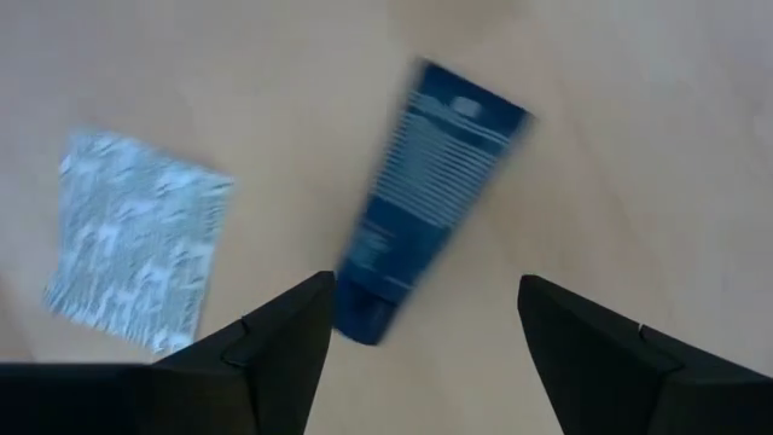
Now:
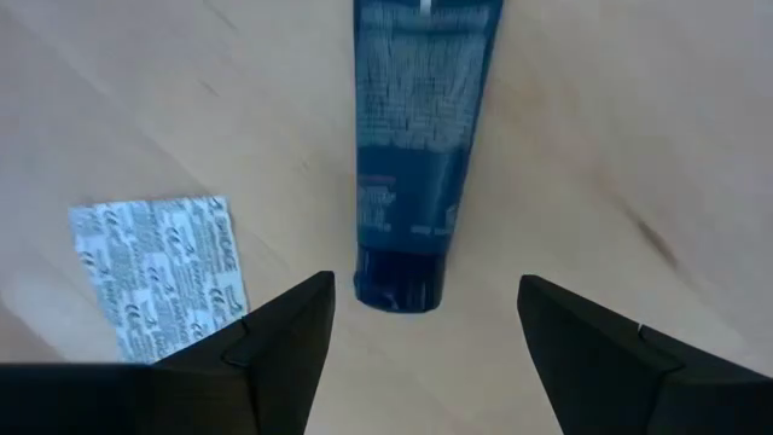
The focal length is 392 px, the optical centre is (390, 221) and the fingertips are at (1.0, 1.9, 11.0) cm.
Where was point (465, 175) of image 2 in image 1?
[443, 250]
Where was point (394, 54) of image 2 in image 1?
[428, 136]
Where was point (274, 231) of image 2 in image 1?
[261, 227]
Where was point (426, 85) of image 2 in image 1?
[443, 169]
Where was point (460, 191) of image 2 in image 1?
[432, 259]
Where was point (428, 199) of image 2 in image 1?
[408, 260]
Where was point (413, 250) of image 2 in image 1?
[379, 293]
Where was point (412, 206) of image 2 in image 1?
[396, 260]
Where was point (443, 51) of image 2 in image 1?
[464, 149]
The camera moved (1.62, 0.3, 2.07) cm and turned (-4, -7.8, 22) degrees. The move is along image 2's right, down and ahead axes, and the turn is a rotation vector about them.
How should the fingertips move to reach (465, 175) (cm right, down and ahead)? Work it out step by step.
Same point in image 1: (443, 250)
Lens distortion: small
Without the rotation = (443, 250) rotated by (4, 7.8, -22) degrees = (499, 191)
Parallax in x = 499 - 465 = 34 px
Pixels from centre = 499 - 390 = 109 px
Depth = (focal length × move right - pixels from centre × move ahead) / parallax = (392 × 1.62 - 109 × 2.07) / 34 = (635.04 - 225.63) / 34 = 409.41 / 34 = 12.0 cm
Right of the camera = (x - centre x) × depth / focal length = (465 - 390) × 12.0 / 392 = 2.3 cm
Down from the camera = (y - centre y) × depth / focal length = (175 - 221) × 12.0 / 392 = -1.4 cm
Offset = (right, down, depth) - fingertips = (2.3, -1.4, 12.0) - (1.0, 1.9, 11.0) = (1.3, -3.3, 1.0) cm
Between the fingers? no
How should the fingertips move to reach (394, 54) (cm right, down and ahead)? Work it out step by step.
Same point in image 1: (428, 136)
Lens distortion: small
Without the rotation = (428, 136) rotated by (4, 7.8, -22) degrees = (441, 87)
Parallax in x = 441 - 394 = 47 px
Pixels from centre = 441 - 390 = 51 px
Depth = (focal length × move right - pixels from centre × move ahead) / parallax = (392 × 1.62 - 51 × 2.07) / 47 = (635.04 - 105.57) / 47 = 529.47 / 47 = 11.3 cm
Right of the camera = (x - centre x) × depth / focal length = (394 - 390) × 11.3 / 392 = 0.1 cm
Down from the camera = (y - centre y) × depth / focal length = (54 - 221) × 11.3 / 392 = -4.8 cm
Offset = (right, down, depth) - fingertips = (0.1, -4.8, 11.3) - (1.0, 1.9, 11.0) = (-0.9, -6.7, 0.3) cm
Between the fingers? no
